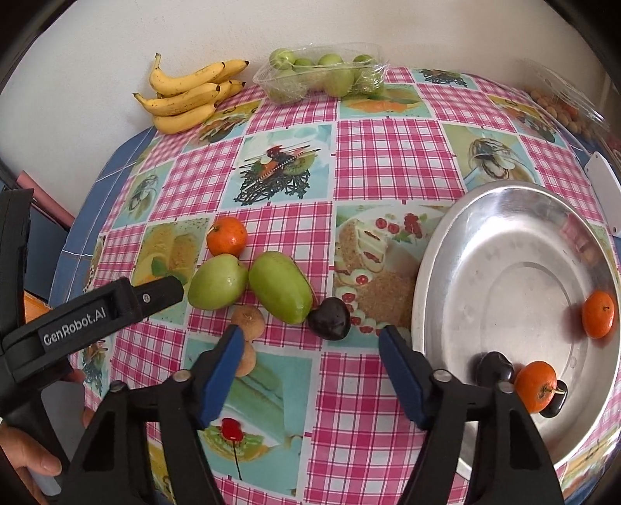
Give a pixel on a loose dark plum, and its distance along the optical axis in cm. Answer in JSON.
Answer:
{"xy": [330, 319], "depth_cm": 14.6}

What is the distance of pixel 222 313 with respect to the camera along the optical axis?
18.8 centimetres

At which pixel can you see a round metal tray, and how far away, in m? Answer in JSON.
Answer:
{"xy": [458, 249], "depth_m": 0.149}

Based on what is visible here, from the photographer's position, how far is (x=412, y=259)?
6.61 inches

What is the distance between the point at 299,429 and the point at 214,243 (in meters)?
0.16

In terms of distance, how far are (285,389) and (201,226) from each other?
0.18 m

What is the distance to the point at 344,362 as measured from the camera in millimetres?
152

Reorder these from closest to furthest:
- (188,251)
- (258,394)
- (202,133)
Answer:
(258,394) → (188,251) → (202,133)

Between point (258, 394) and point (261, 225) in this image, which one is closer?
point (258, 394)

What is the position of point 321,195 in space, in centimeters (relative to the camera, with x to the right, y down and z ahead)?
(1.1, -6.4, 20.8)

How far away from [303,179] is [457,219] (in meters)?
0.15

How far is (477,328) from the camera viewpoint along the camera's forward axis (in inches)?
5.32

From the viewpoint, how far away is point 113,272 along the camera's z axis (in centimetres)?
25.4

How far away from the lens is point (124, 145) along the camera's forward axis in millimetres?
477

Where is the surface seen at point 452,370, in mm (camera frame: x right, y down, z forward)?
(97, 70, 129)

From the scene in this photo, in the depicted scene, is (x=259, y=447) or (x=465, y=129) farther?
(x=465, y=129)

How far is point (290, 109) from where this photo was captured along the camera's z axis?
0.930 feet

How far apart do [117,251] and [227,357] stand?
31.4 centimetres

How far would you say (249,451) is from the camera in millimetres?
136
